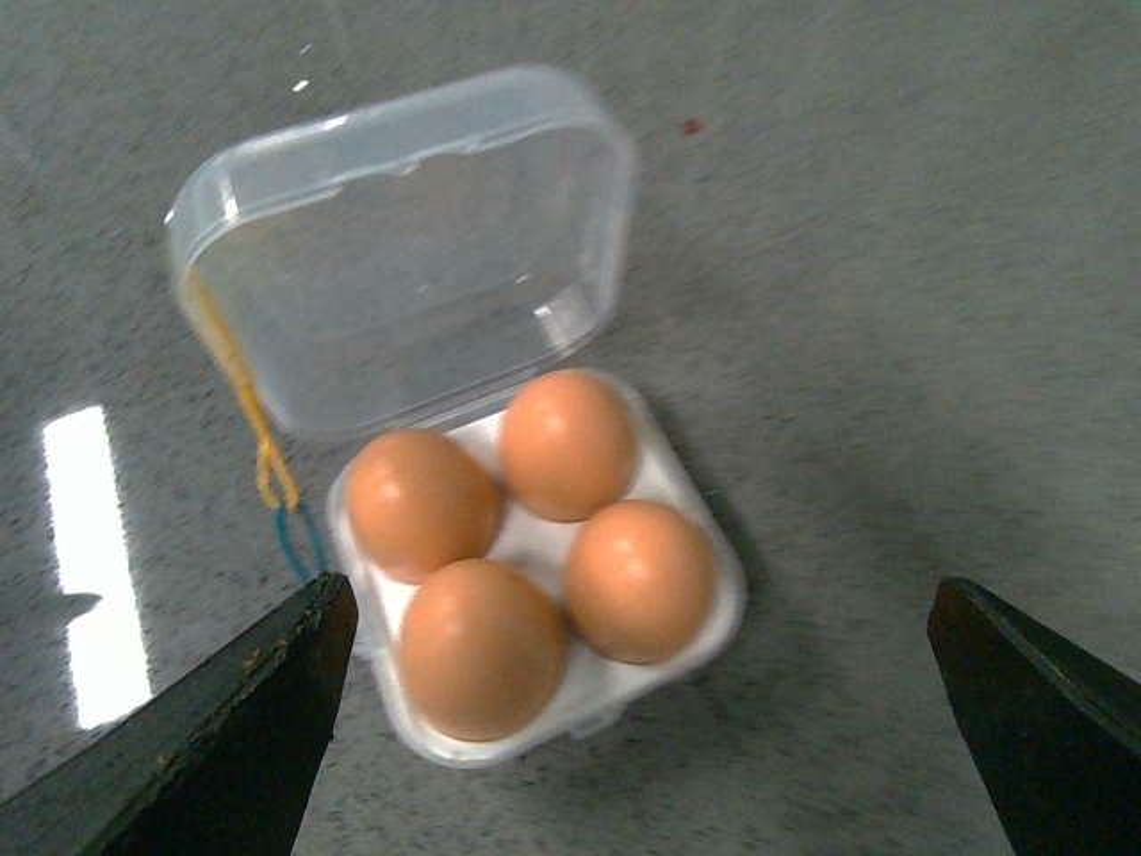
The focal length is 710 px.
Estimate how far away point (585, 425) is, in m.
0.191
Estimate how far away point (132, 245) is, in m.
0.315
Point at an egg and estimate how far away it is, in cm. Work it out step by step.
Pixel: (482, 655)
Edges: (418, 591), (539, 712)
Size in pixels = √((539 − 418)² + (712 − 591)²) = 171 px
Actual size ≈ 4.1 cm
Depth = focal length × actual size / size in pixels = 710 × 4.1 / 171 = 17.0 cm
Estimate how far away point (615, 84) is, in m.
0.380
